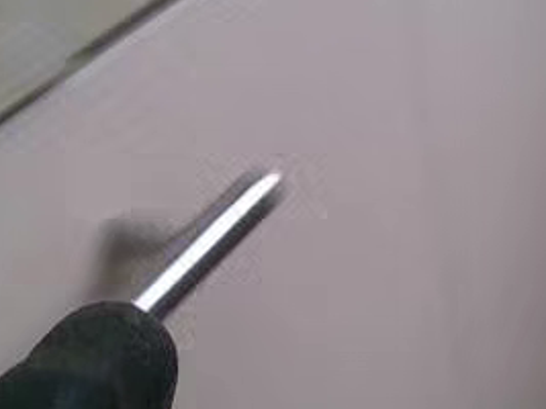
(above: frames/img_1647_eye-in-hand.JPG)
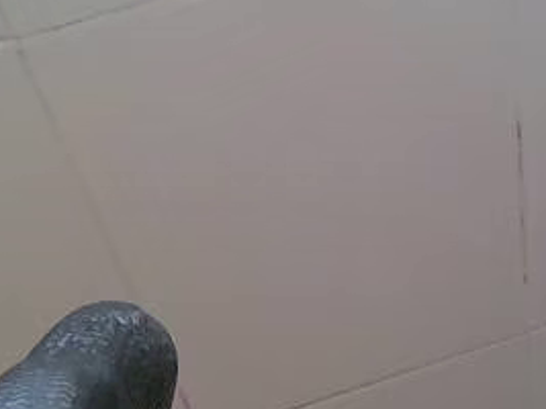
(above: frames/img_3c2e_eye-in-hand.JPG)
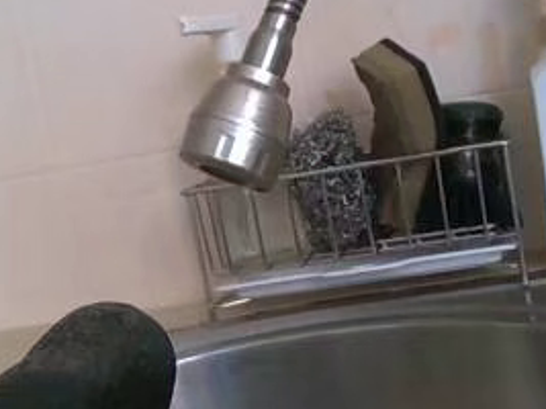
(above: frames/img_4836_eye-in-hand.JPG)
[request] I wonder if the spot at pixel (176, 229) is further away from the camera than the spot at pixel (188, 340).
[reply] Yes.
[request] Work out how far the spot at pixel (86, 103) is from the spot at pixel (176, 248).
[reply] 11.9 cm.
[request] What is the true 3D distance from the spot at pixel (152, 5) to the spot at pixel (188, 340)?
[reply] 23.2 cm.
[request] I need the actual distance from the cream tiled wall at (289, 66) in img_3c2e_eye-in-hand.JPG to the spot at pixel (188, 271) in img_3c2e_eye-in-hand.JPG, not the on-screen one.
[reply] 10.8 cm.
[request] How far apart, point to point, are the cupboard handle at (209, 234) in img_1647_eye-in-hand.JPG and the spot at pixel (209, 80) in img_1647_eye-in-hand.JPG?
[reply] 4.0 cm.
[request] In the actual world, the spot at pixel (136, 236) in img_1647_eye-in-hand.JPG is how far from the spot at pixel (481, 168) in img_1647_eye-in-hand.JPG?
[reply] 20.0 cm.
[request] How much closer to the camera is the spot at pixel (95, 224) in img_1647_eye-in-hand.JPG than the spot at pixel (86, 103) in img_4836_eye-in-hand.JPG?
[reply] 41.1 cm.
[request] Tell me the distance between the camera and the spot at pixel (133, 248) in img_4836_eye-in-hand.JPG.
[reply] 60.6 cm.
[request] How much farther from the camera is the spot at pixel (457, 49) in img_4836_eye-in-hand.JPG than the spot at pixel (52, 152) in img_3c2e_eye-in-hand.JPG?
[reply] 19.3 cm.
